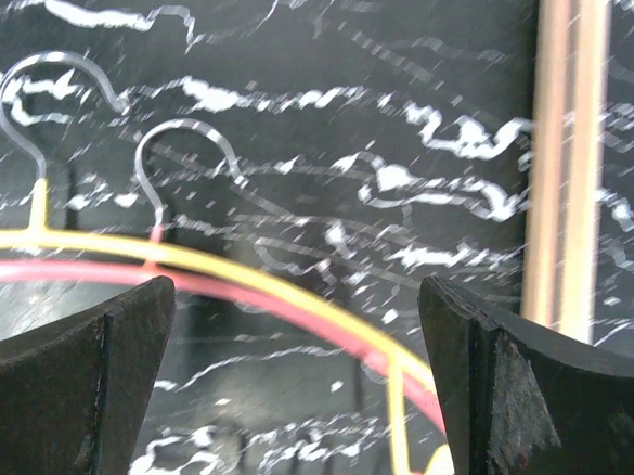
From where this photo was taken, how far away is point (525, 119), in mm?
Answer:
275 mm
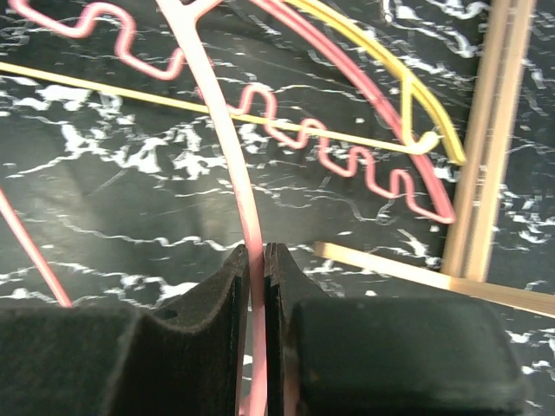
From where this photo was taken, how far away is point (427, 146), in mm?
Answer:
259 mm
